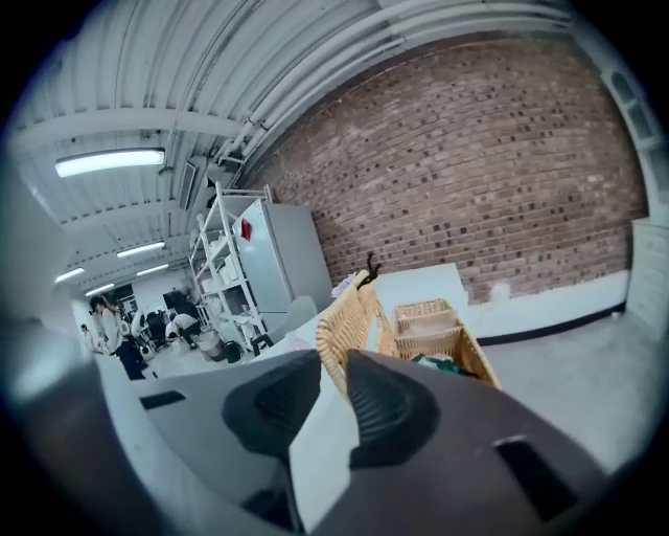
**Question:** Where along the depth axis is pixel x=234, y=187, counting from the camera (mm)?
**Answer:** 2149

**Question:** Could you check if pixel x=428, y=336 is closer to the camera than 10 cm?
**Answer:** No.

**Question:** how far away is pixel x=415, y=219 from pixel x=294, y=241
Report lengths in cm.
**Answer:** 94.0

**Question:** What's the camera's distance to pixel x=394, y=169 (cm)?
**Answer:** 102.7

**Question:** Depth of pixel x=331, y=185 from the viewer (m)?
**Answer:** 1.343

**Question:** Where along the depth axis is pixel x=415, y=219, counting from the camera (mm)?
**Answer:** 1059

